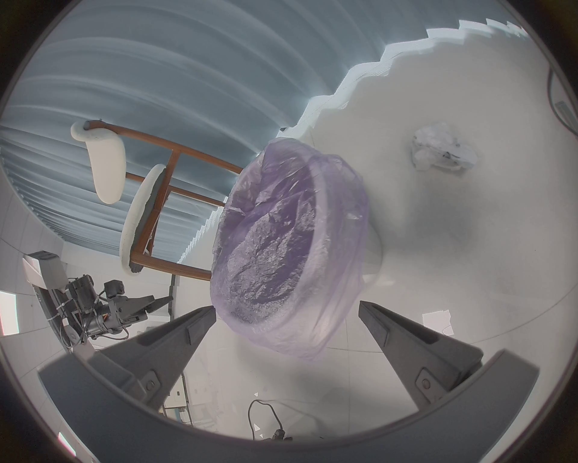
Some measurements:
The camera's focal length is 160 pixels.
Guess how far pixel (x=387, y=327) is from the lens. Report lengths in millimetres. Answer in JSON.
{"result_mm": 63}
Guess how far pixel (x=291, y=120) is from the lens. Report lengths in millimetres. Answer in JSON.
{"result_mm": 543}
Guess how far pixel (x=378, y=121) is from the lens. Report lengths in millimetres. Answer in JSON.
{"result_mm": 331}
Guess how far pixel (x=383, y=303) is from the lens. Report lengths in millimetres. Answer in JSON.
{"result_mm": 246}
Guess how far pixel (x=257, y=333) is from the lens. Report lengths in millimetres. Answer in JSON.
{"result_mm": 122}
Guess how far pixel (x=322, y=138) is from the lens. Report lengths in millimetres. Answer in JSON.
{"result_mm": 483}
